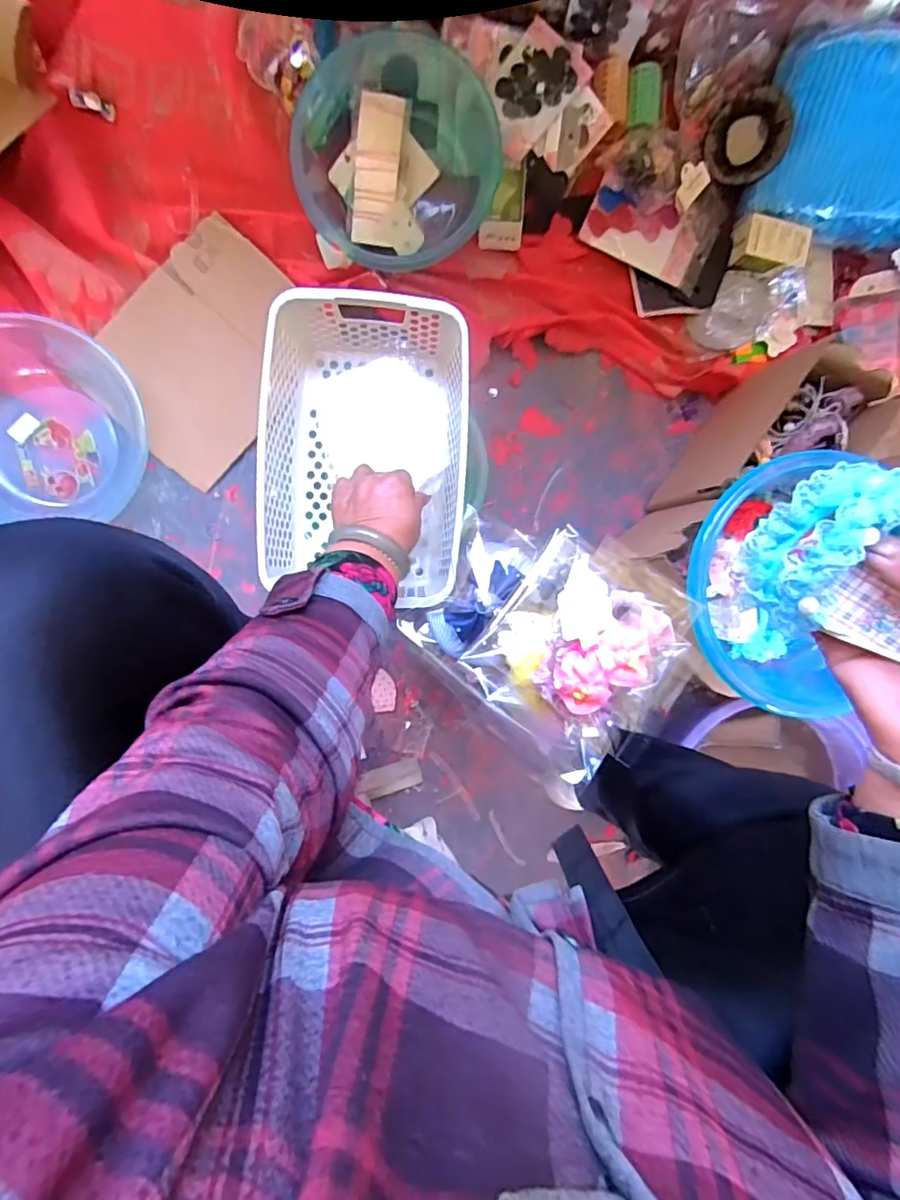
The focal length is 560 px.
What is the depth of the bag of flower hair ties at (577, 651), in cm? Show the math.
Edges: (687, 603), (549, 789)
Real size ~ 19.1 cm
Apparent size = sqrt((687 - 549)**2 + (789 - 603)**2) = 232 px
Distance from the camera = focal length * real size / apparent size = 560 * 19.1 / 232 = 46.1 cm
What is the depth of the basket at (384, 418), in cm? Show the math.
Edges: (398, 294), (398, 608)
Real size ~ 32.9 cm
Apparent size = 608 - 294 = 314 px
Distance from the camera = focal length * real size / apparent size = 560 * 32.9 / 314 = 58.7 cm
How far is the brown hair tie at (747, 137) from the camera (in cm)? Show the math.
Edges: (748, 90), (747, 186)
Real size ~ 11.4 cm
Apparent size = sqrt((748 - 747)**2 + (186 - 90)**2) = 96 px
Distance from the camera = focal length * real size / apparent size = 560 * 11.4 / 96 = 66.5 cm
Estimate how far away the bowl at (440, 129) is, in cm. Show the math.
Edges: (396, 28), (396, 273)
Real size ~ 27.8 cm
Apparent size = 273 - 28 = 245 px
Distance from the camera = focal length * real size / apparent size = 560 * 27.8 / 245 = 63.5 cm
